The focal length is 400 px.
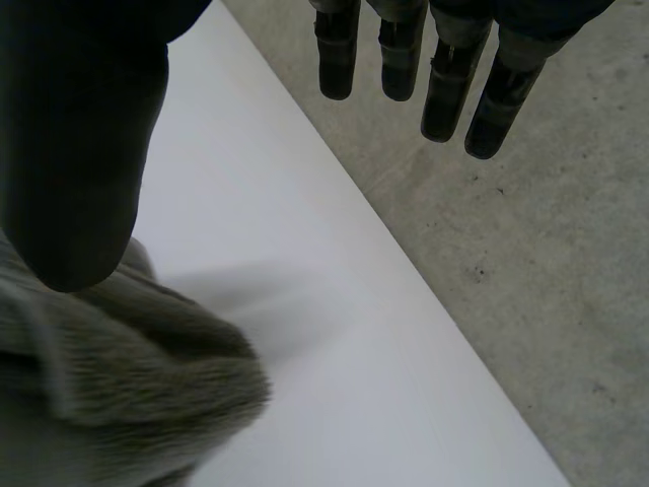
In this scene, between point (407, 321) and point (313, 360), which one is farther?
point (407, 321)

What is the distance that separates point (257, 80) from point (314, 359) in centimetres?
48.2

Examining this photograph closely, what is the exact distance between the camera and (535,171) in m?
0.527

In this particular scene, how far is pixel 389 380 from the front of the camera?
433 mm

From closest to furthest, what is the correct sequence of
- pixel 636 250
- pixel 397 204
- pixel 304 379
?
pixel 304 379
pixel 636 250
pixel 397 204

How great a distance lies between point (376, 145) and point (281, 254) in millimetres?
301

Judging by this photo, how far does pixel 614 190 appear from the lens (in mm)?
483

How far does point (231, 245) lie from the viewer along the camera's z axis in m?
0.398

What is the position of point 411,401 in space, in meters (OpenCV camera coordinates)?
(0.099, 0.176, 0.435)

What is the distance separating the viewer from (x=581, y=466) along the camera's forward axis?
0.522 meters

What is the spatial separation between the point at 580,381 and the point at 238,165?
51.7 cm

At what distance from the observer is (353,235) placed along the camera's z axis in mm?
553

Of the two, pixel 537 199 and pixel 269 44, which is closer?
pixel 537 199

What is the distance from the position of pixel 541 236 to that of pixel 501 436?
0.260m

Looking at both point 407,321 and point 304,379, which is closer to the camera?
point 304,379

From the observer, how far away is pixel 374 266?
0.544m

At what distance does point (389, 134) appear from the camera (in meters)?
0.635

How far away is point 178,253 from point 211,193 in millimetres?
92

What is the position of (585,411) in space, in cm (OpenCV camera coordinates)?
(34.5, 22.3, 51.5)

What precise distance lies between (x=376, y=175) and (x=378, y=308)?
0.248 metres

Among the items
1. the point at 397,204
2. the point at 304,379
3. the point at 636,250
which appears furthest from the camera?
the point at 397,204

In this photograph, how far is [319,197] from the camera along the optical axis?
558 mm

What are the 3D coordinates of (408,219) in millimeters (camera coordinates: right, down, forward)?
(137, -32, 628)
